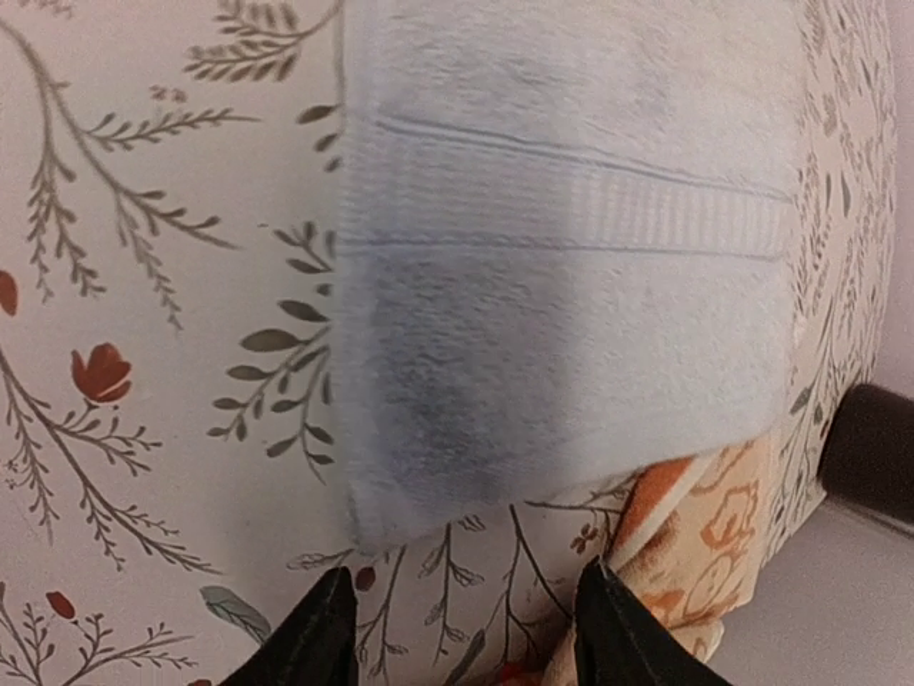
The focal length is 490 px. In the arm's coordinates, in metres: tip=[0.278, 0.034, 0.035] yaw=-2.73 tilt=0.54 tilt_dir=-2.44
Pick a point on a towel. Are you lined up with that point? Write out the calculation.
Towel: at (569, 175)
Spot straight below the gripper: (410, 523)
Gap right in the image ≈ 0.048 m
Gap up in the image ≈ 0.083 m
Image right, in the arm's axes = (cos(yaw), sin(yaw)) = (cos(-2.73), sin(-2.73)) = (-0.916, -0.400)
Image up, in the arm's axes = (-sin(yaw), cos(yaw)) = (0.400, -0.916)
Move = gap right × image right + gap up × image up = 0.048 × (-0.916, -0.400) + 0.083 × (0.400, -0.916) = (-0.011, -0.095) m
Goal = tip + move = (0.278, 0.034) + (-0.011, -0.095) = (0.267, -0.061) m
Length of the move = √((-0.011)² + (-0.095)²) = 0.096 m
Lined up (within 0.02 m)? 0.096 ≥ 0.02, so no
